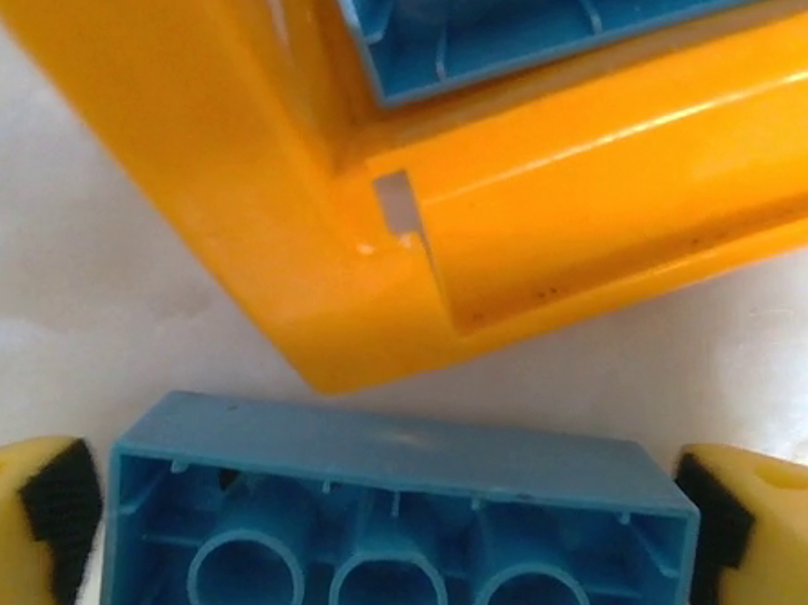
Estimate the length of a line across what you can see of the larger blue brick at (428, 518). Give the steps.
Real size: about 6.3 cm
Endpoints: (109, 518), (696, 518)
Apparent size = 696 - 109 = 587 px
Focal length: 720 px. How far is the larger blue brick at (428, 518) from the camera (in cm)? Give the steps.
Depth = focal length * real size / apparent size = 720 * 6.3 / 587 = 7.7 cm
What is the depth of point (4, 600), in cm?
7.3
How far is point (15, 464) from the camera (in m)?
0.081
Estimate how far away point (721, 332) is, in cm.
9.8
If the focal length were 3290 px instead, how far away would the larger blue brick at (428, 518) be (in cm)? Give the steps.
Depth = focal length * real size / apparent size = 3290 * 6.3 / 587 = 35.3 cm
